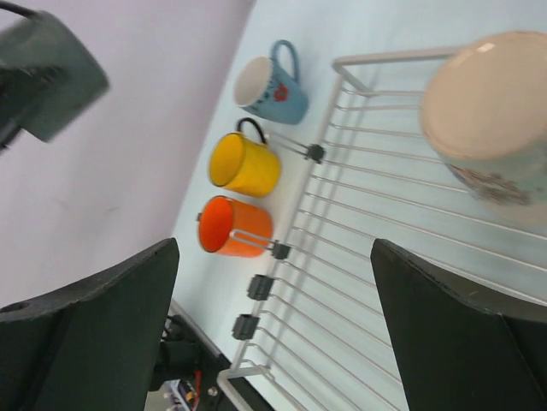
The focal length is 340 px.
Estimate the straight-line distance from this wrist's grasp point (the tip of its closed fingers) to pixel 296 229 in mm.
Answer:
346

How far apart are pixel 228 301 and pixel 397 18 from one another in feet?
1.646

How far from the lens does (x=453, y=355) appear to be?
0.260 feet

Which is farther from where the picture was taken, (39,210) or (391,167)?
(39,210)

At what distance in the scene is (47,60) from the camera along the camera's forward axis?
0.278m

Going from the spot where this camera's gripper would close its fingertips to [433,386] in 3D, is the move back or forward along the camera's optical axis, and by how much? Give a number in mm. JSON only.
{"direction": "back", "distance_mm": 60}

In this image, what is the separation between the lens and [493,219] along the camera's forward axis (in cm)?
32.1

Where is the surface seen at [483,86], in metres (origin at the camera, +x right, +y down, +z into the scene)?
(0.113, -0.066, 0.180)

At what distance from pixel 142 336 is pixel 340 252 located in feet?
1.142

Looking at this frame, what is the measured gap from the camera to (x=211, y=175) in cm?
54.1

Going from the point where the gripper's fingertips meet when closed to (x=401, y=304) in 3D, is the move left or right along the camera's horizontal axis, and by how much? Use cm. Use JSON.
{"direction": "right", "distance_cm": 4.3}

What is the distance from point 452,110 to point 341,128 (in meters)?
0.293

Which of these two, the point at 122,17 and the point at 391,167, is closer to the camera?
the point at 391,167

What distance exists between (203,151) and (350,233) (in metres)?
0.431

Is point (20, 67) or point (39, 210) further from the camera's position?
point (39, 210)

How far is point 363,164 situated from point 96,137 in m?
0.540

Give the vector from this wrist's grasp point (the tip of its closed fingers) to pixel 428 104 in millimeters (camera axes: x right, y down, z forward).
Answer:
(93, -79, 51)

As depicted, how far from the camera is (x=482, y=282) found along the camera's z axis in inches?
12.43

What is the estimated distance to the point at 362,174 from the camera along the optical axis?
43.9 cm

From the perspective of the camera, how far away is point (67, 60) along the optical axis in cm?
28.6

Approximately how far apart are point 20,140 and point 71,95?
40.6 cm

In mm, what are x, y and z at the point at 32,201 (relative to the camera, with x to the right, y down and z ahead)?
(-470, -11, 633)

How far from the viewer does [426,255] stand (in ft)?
1.173

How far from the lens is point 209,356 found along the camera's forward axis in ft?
1.820

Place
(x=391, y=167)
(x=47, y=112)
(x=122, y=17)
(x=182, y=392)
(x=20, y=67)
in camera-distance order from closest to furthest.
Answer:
(x=20, y=67), (x=47, y=112), (x=391, y=167), (x=182, y=392), (x=122, y=17)

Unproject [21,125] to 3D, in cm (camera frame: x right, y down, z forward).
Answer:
(-21.8, -7.0, 28.2)

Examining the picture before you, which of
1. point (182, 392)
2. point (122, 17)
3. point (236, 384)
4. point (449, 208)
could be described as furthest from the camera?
point (122, 17)
